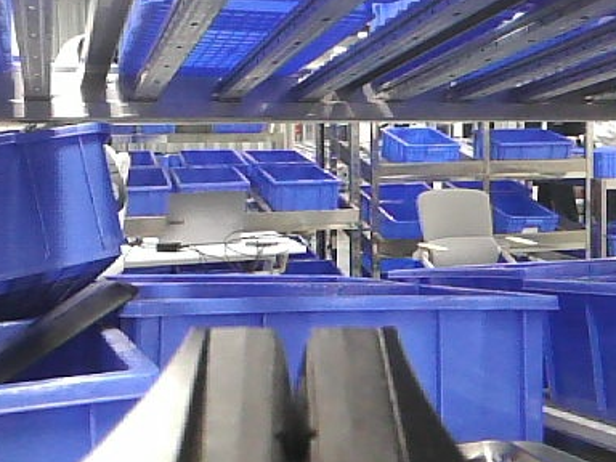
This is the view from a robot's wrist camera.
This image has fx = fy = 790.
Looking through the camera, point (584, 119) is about 1510 mm away.
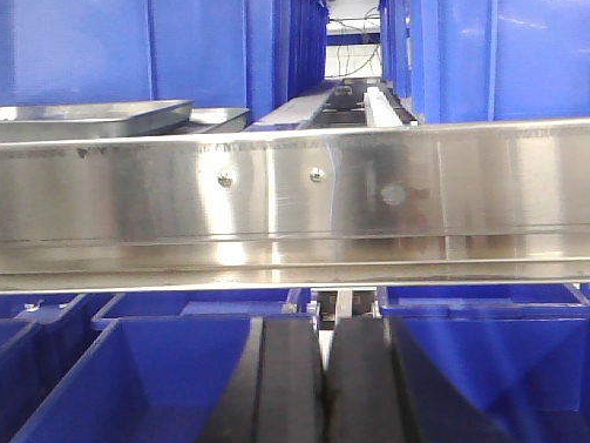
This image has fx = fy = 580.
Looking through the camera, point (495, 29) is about 343 mm away.
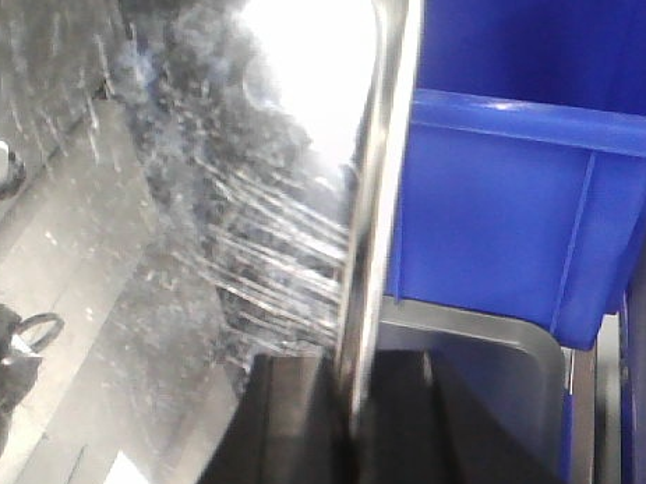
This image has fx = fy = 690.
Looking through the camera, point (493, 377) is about 448 mm away.
